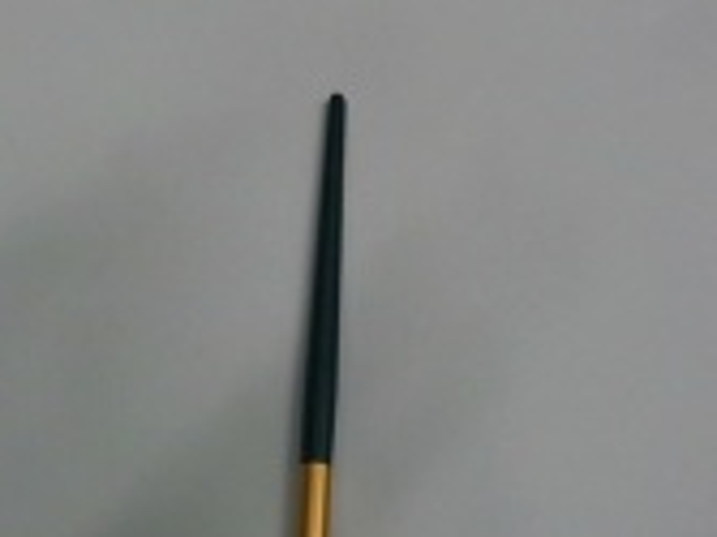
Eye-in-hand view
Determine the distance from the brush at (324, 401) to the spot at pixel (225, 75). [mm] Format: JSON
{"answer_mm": 104}
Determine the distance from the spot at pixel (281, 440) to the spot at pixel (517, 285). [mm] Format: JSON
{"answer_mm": 80}
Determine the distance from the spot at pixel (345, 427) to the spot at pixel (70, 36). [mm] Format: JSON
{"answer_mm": 139}
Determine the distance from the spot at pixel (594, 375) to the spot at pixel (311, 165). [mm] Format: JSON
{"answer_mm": 96}
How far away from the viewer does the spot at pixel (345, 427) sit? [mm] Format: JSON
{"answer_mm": 233}
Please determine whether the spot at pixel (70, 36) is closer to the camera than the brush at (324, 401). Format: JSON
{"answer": false}
